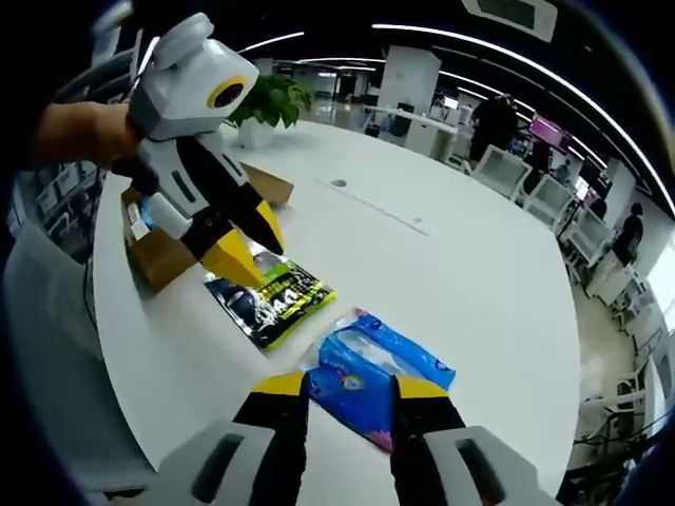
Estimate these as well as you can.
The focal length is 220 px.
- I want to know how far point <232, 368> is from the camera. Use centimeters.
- 20.1 centimeters.
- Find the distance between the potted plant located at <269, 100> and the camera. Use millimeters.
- 536 millimeters.
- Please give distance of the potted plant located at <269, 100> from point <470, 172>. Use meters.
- 1.725 meters.
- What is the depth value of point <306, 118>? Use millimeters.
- 3951 millimeters.
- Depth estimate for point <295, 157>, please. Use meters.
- 0.627 meters.
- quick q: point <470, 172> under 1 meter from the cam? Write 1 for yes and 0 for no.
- 0
